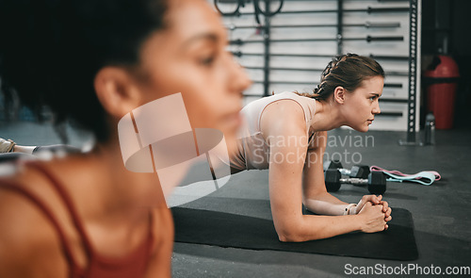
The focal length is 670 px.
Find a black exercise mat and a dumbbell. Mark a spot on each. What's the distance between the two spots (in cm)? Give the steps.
Black exercise mat: pixel (269, 240), depth: about 249.0 cm
Dumbbell: pixel (371, 181), depth: about 313.5 cm
Difference across the image: about 53.9 cm
Depth difference = 313.5 - 249.0 = 64.5 cm
Total distance = sqrt(difference across the image^2 + depth difference^2) = sqrt(53.9^2 + 64.5^2) = 84.1 cm
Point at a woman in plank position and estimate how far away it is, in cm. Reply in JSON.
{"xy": [304, 146], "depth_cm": 230.4}
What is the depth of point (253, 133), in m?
2.471
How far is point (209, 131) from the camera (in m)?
1.191
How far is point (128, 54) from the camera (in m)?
1.174
